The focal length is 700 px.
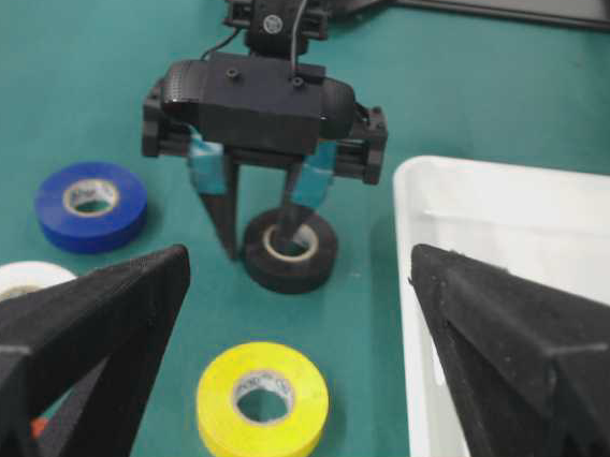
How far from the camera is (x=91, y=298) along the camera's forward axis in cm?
11.0

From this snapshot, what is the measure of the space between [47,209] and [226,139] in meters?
0.17

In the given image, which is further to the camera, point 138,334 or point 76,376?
point 138,334

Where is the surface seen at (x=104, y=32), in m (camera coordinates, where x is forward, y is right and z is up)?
(0.647, -0.185, 0.181)

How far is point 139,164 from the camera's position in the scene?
0.53m

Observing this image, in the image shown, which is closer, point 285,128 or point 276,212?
point 285,128

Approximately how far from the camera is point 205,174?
0.40m

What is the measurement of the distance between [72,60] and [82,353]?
562 millimetres

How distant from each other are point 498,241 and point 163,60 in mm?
334

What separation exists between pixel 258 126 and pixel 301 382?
0.15 metres

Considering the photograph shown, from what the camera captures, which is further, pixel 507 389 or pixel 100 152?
pixel 100 152

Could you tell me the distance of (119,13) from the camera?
26.52 inches

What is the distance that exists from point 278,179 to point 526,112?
0.851 ft

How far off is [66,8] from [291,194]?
0.39 m

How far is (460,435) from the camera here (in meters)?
0.40

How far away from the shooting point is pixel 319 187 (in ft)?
1.34

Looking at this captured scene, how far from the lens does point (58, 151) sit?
52.7 cm

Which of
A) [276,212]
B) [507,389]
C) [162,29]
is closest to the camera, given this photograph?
[507,389]

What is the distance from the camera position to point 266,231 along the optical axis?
18.50 inches

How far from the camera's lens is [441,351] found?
5.34 inches

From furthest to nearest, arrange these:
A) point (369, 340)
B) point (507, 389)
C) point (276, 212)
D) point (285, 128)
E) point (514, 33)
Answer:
point (514, 33) > point (276, 212) > point (369, 340) > point (285, 128) > point (507, 389)

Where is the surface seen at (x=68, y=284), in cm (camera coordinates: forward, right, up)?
(11.8, -4.0, -1.0)

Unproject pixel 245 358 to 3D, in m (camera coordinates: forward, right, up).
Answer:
(0.401, -0.034, -0.075)
